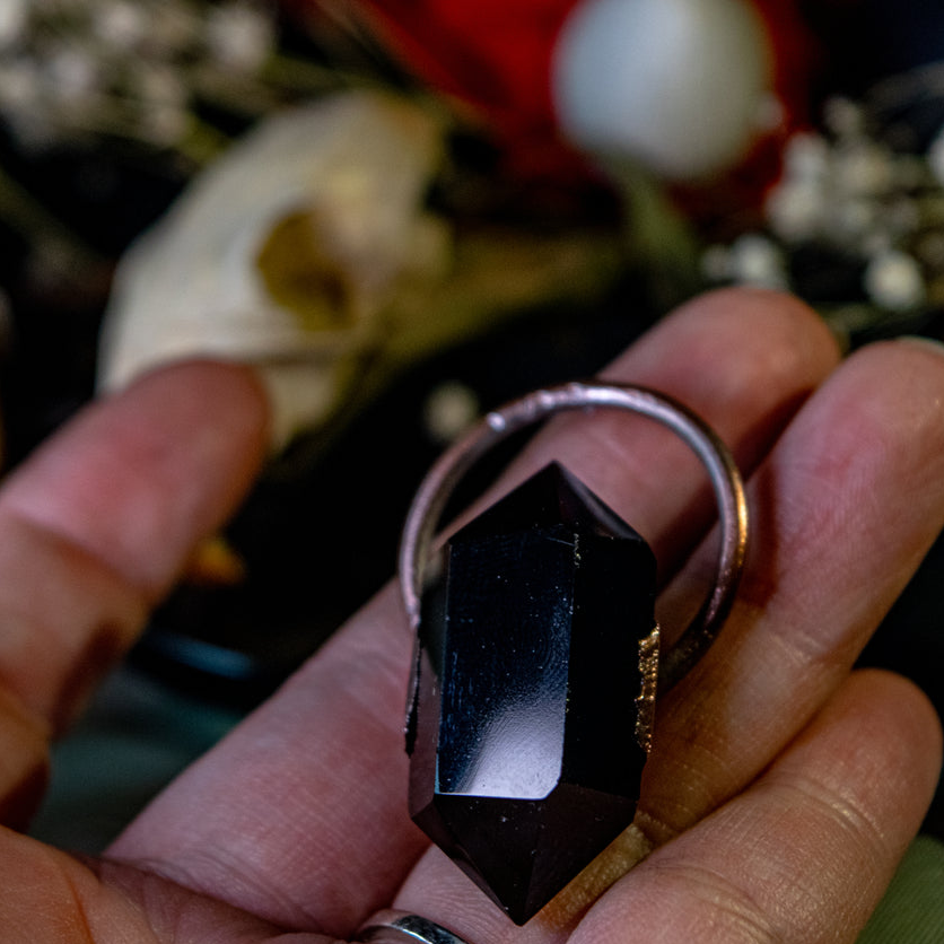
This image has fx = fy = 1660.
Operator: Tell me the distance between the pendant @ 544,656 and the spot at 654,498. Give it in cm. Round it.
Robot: 3 centimeters
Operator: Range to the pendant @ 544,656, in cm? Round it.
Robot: 13 centimeters
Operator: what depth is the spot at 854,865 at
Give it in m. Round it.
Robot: 0.14 meters
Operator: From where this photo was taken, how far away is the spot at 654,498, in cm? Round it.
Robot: 16 centimeters
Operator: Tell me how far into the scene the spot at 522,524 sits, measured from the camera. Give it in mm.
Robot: 138 millimeters
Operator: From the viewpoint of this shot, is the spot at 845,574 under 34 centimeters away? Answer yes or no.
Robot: yes
